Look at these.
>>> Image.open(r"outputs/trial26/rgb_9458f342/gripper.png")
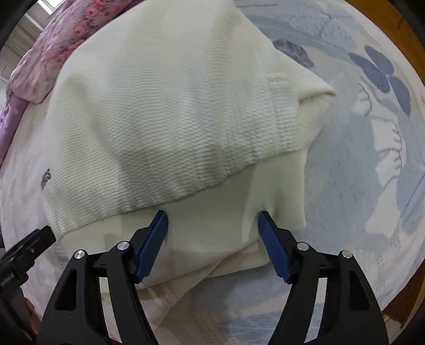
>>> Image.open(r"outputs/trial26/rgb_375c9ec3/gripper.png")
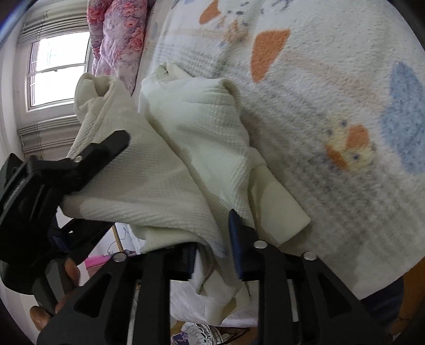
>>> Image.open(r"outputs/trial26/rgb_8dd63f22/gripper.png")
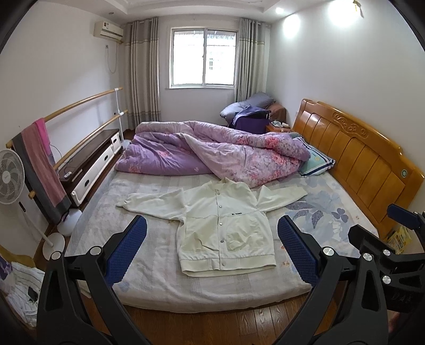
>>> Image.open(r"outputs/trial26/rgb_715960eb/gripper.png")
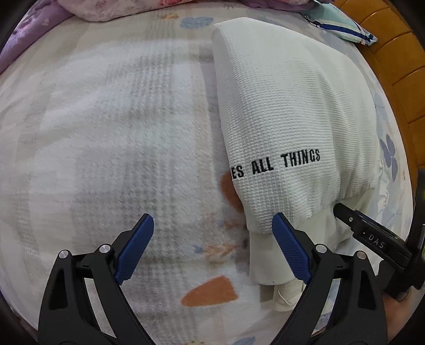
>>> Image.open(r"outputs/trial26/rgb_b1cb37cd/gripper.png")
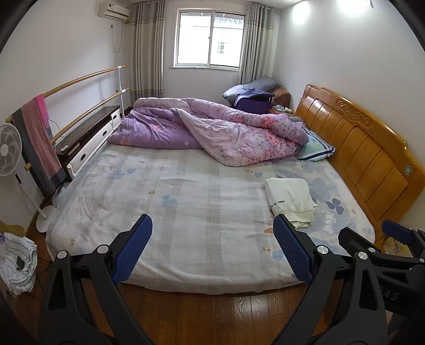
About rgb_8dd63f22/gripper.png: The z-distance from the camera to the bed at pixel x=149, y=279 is 56.5 cm.
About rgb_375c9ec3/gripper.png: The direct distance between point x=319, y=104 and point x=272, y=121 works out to 4.8 cm.
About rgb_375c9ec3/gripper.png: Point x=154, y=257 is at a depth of 7.1 cm.
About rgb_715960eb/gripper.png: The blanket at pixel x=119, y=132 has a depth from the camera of 14.5 cm.
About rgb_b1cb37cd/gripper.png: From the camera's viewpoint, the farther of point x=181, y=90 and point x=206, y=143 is point x=181, y=90.
